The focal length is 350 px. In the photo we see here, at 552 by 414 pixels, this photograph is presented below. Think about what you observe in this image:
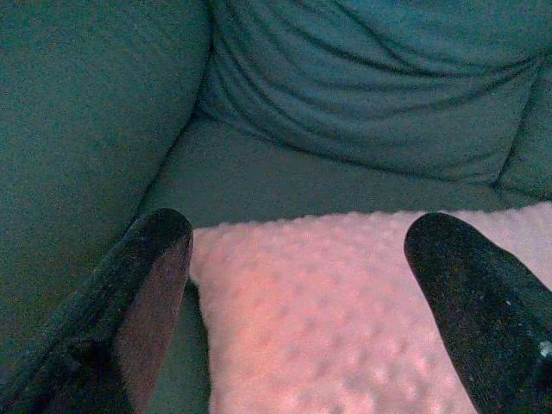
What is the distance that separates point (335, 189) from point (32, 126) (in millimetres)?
319

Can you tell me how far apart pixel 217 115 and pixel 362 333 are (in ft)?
1.241

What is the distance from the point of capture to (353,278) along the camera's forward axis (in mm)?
248

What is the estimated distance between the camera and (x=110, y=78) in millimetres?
295

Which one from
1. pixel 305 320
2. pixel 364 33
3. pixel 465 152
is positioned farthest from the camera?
pixel 465 152

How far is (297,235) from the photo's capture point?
272 millimetres

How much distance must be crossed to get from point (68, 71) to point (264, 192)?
0.727 feet

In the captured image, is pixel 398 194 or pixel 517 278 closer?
pixel 517 278

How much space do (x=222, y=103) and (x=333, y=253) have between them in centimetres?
31.9

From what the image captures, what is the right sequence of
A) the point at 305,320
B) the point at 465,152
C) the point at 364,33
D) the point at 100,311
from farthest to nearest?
the point at 465,152, the point at 364,33, the point at 305,320, the point at 100,311

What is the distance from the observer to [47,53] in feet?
0.865

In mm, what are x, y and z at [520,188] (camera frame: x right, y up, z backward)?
(396, 28, -573)

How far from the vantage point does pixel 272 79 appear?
1.505 ft

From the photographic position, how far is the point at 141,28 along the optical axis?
1.127 feet

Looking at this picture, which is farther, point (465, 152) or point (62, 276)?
point (465, 152)

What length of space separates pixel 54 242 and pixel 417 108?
443mm

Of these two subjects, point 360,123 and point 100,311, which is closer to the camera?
point 100,311

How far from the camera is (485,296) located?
0.069 m

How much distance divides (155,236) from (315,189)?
0.362 m

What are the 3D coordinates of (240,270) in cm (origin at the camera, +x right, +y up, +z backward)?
(-2.8, -4.6, -24.8)

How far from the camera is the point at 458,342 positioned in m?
0.077

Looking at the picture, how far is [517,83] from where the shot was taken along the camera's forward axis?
1.618 feet

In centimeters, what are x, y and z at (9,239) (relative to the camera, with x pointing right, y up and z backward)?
(-15.8, -2.0, -20.3)
